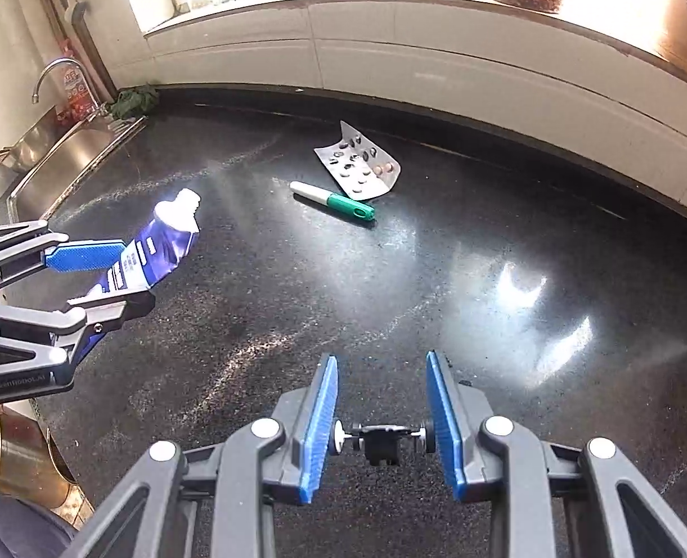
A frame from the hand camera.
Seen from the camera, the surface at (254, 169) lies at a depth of 39.2 cm.
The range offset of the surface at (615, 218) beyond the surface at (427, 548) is 10.5 cm.
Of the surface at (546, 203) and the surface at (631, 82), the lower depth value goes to the surface at (631, 82).
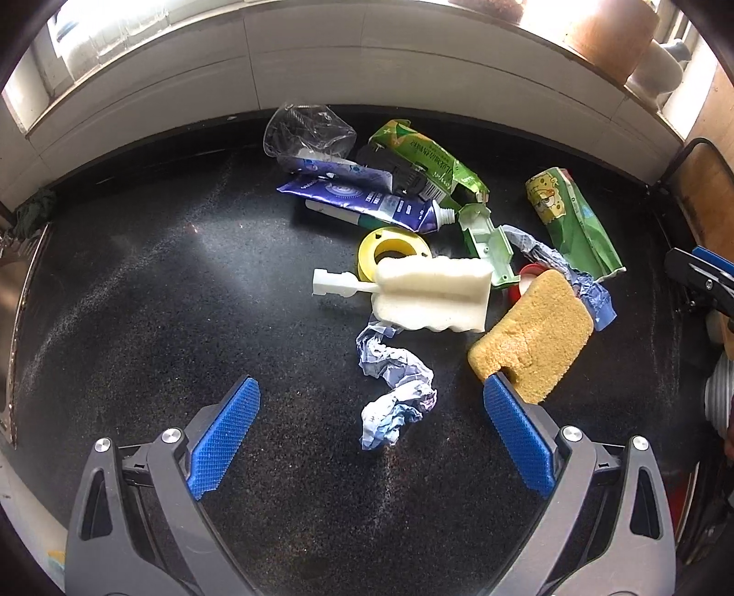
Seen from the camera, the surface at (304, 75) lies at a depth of 21.8 cm.
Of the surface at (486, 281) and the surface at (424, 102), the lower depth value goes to the surface at (486, 281).
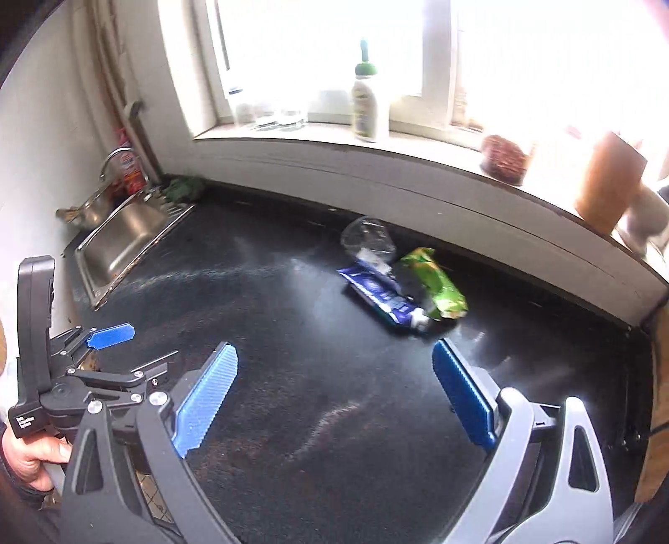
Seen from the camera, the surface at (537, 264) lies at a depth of 31.4 cm.
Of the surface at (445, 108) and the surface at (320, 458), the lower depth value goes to the surface at (320, 458).
